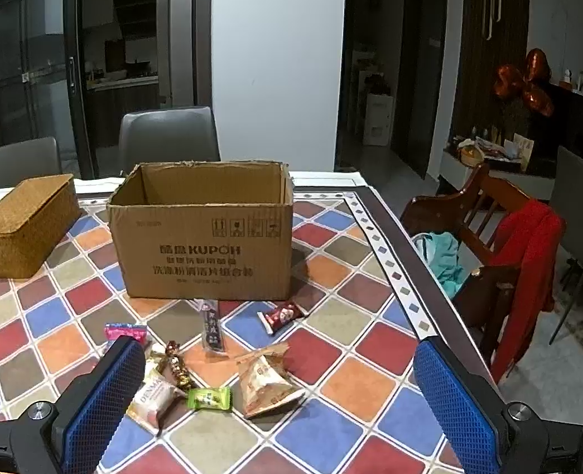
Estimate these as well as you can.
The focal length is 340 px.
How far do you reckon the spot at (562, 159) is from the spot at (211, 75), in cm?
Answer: 161.2 cm
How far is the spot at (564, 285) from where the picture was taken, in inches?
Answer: 63.8 in
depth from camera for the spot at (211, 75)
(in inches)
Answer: 55.6 in
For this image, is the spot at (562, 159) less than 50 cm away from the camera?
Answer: no
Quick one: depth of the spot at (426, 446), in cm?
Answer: 28.3 cm
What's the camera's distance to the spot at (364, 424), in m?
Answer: 0.313 m
